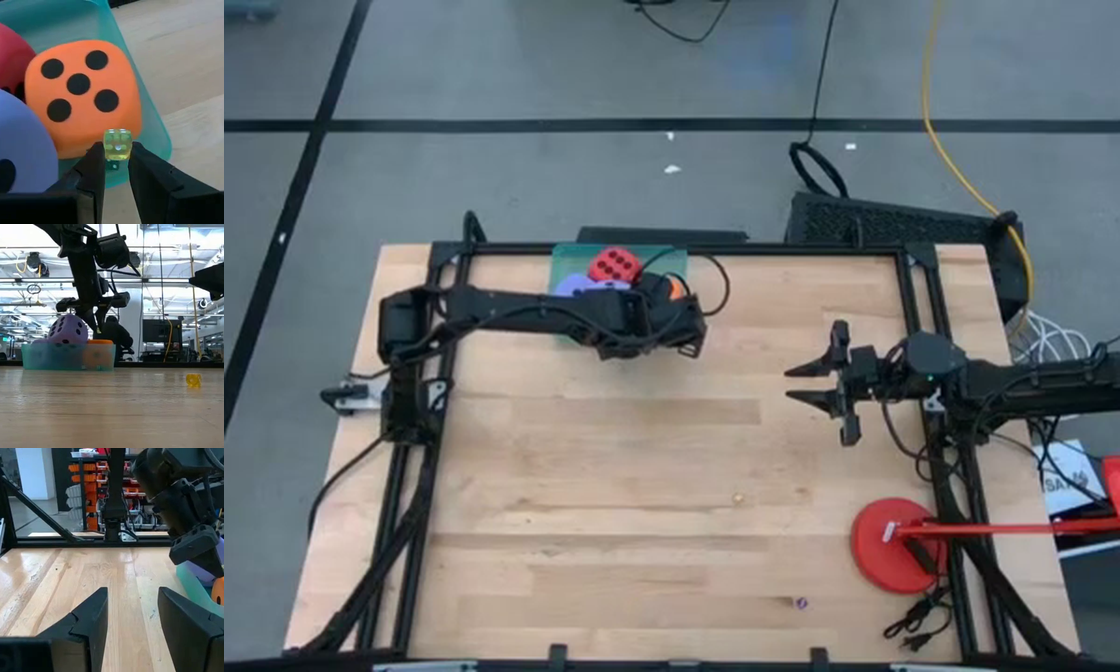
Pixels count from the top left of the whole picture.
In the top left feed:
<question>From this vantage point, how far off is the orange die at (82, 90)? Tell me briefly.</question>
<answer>I'd say 13.8 cm.</answer>
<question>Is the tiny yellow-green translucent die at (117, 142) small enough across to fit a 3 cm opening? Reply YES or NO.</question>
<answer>YES</answer>
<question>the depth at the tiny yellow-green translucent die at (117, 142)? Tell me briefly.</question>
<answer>Around 10.4 cm.</answer>
